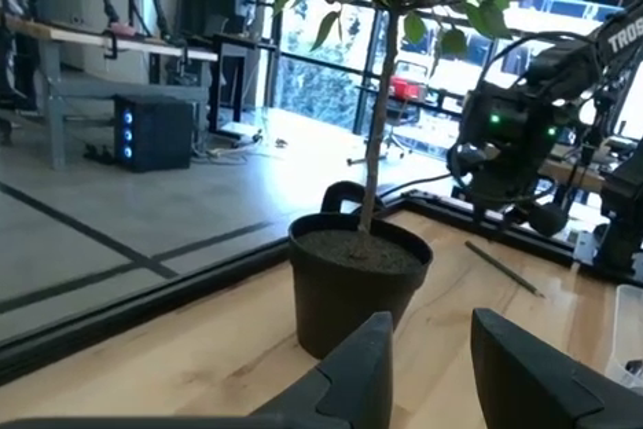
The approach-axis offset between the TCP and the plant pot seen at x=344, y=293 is 20.4 cm.
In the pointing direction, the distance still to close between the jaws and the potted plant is 27.3 cm.
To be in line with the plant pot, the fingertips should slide 4.4 cm to the left.
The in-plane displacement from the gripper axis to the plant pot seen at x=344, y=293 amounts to 4.4 cm to the left and 8.6 cm down.
